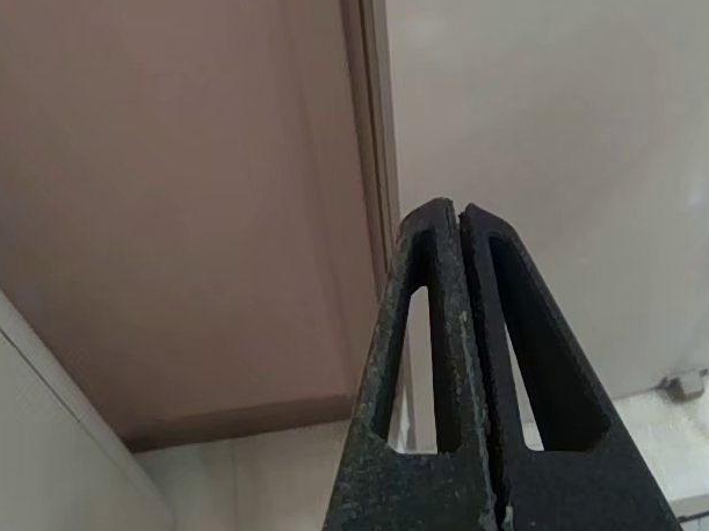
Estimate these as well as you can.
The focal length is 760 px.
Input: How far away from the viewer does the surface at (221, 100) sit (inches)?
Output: 20.5 inches
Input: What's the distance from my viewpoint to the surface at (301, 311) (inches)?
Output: 28.6 inches
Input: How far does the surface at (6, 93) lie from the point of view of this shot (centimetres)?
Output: 49.5 centimetres
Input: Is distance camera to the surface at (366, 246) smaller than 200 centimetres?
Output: yep
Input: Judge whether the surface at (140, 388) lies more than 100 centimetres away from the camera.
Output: nope
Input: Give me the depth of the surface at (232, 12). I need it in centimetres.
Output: 46.8 centimetres
